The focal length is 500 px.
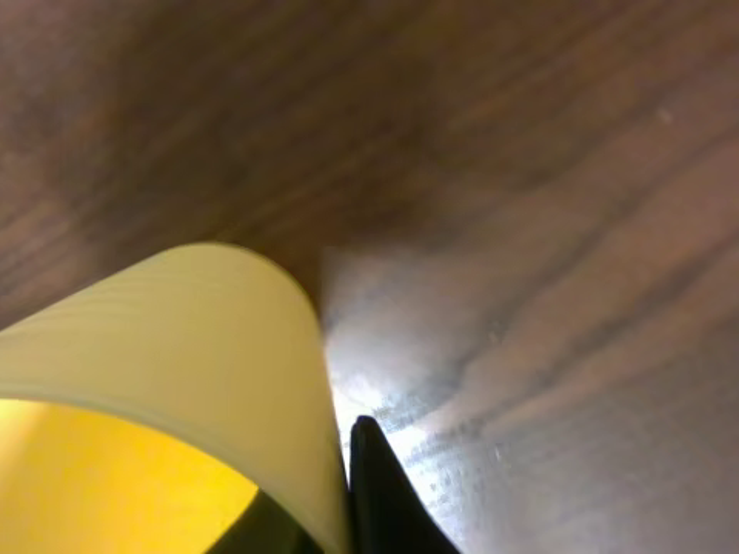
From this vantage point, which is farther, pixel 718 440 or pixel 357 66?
pixel 718 440

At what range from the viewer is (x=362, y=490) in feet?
0.227

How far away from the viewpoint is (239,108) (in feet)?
0.409

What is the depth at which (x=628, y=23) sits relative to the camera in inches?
4.78

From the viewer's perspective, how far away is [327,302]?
138mm

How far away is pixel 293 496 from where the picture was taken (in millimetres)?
63

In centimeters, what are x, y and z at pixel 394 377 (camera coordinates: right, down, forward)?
(0.7, 2.9, 14.4)

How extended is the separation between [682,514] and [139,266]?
0.172 meters

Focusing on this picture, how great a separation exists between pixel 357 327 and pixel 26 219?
0.317 ft

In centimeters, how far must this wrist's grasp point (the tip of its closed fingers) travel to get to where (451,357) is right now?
5.8

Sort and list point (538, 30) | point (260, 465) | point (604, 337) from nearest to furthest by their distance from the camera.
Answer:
1. point (260, 465)
2. point (538, 30)
3. point (604, 337)

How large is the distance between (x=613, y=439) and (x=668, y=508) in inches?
1.19

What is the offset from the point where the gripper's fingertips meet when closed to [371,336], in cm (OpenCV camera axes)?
(0.7, -1.8, 4.6)

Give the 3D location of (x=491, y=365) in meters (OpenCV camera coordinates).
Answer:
(0.034, 0.025, 0.143)

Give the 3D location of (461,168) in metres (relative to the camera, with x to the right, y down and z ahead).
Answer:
(0.023, -0.028, 0.129)

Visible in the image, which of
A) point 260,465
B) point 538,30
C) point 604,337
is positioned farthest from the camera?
point 604,337

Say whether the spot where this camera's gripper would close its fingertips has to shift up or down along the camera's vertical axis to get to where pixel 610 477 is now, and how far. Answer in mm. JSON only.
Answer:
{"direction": "down", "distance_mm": 25}

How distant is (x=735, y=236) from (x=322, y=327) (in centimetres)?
11.0

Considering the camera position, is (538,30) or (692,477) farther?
(692,477)

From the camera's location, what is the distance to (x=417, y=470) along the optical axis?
0.497ft

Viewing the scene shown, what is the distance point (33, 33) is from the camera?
0.391ft

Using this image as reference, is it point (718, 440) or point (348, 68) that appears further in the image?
point (718, 440)

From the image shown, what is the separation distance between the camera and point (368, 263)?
135 millimetres

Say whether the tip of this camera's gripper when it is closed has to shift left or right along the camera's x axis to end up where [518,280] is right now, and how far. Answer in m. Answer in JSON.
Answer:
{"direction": "right", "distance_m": 0.047}

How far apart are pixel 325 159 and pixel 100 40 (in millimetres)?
64

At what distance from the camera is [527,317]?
14.0cm
